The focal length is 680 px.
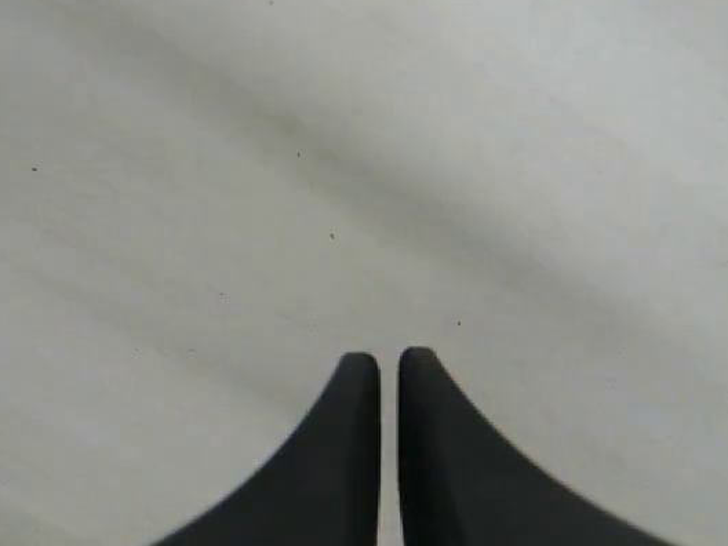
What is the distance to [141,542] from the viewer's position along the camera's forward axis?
0.27 meters

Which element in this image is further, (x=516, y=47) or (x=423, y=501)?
(x=516, y=47)

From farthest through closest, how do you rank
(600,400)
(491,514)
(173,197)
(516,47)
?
(600,400), (173,197), (516,47), (491,514)

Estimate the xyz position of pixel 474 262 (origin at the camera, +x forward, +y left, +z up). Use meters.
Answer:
(0.223, -0.036, 0.003)

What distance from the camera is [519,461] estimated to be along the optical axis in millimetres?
80

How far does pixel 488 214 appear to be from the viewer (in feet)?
0.71

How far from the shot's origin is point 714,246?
220 mm

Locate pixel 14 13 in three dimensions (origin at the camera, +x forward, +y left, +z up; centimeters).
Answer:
(19.4, 10.1, 7.5)

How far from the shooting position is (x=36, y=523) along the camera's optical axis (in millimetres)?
263

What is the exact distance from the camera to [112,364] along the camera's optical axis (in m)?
0.24

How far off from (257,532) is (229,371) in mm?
179

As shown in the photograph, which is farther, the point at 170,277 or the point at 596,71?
the point at 170,277

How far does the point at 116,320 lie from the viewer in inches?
9.17

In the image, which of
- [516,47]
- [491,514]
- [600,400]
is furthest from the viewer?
[600,400]

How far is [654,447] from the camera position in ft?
0.82

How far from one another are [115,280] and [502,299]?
0.425 feet

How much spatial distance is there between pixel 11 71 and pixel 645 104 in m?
0.19

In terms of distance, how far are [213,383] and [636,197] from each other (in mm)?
154

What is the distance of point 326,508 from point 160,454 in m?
0.20

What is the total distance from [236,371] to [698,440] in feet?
0.54

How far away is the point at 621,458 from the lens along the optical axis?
0.25m

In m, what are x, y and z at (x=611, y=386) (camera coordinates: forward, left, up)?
(0.240, -0.086, -0.039)

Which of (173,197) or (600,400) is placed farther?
(600,400)
